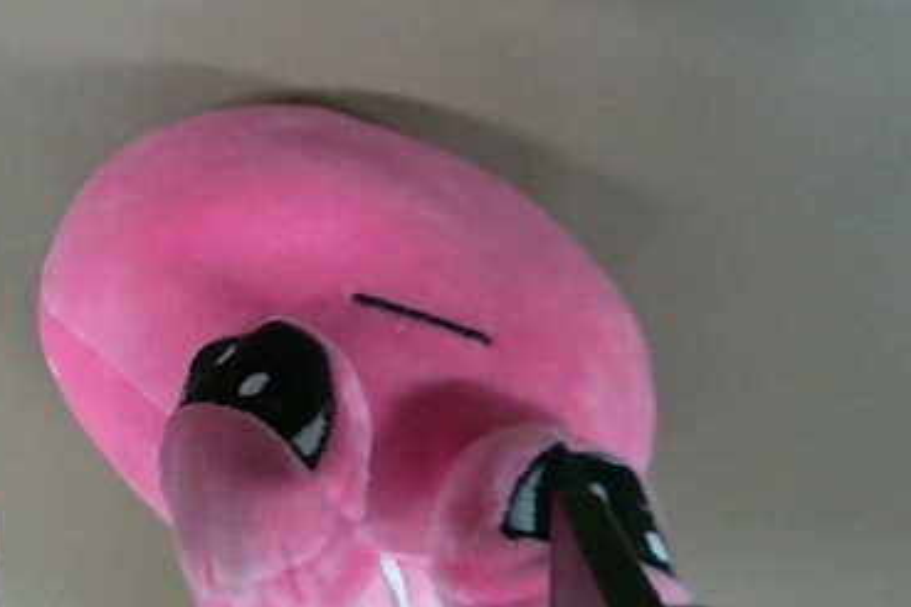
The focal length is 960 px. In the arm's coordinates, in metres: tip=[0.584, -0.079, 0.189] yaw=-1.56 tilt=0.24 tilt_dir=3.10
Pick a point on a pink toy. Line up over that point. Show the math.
Pink toy: pixel (346, 359)
Going straight down, the gripper lands at: (281, 421)
Error right in the picture: about 0.013 m
Error up in the picture: about 0.002 m
Picture right, in the arm's axes = (cos(yaw), sin(yaw)) = (cos(-1.56), sin(-1.56)) = (0.011, -1.000)
Picture up, in the arm's axes = (-sin(yaw), cos(yaw)) = (1.000, 0.011)
Move = error right * picture right + error up * picture up = 0.013 * (0.011, -1.000) + 0.002 * (1.000, 0.011) = (0.002, -0.013) m
New position = tip + move = (0.584, -0.079) + (0.002, -0.013) = (0.586, -0.092) m
Distance to move = sqrt(0.002^2 + (-0.013)^2) = 0.013 m
Already lined up (within 0.02 m)? 0.013 < 0.02, so yes
